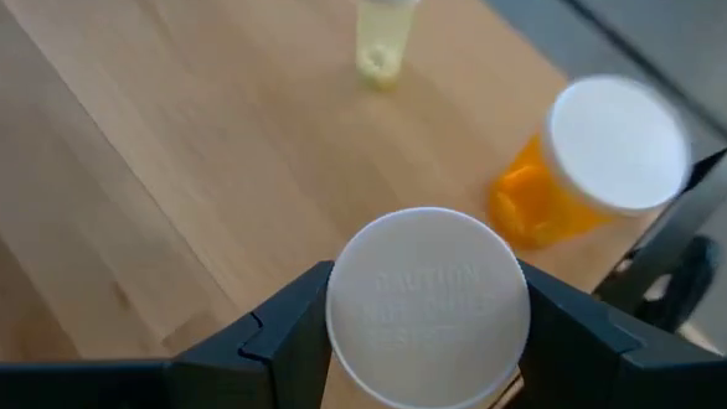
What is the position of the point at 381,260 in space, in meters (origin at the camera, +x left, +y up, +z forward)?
(-0.004, -0.012, 0.089)

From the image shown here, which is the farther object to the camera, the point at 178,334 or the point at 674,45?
the point at 674,45

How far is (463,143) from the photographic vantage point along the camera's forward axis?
189 mm

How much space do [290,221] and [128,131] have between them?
0.083 metres

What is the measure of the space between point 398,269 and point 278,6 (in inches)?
6.81

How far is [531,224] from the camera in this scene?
160mm

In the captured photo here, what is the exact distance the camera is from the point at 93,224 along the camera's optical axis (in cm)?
31.2

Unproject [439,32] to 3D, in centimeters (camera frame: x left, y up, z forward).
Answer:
(-4.0, 8.9, 20.8)

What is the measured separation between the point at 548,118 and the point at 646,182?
0.034 metres

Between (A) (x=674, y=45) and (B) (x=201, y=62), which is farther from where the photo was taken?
(A) (x=674, y=45)

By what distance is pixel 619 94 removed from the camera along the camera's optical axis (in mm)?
121

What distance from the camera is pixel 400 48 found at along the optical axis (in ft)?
0.579

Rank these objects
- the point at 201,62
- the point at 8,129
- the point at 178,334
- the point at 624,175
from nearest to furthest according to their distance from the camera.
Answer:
1. the point at 624,175
2. the point at 201,62
3. the point at 178,334
4. the point at 8,129

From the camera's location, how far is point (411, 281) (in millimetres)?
87

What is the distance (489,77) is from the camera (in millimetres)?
201

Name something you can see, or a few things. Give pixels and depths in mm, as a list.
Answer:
- white-capped bottle (428, 309): 86 mm
- orange bottle (586, 164): 113 mm

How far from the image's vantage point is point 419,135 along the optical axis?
189 millimetres

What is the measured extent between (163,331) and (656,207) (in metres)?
0.303
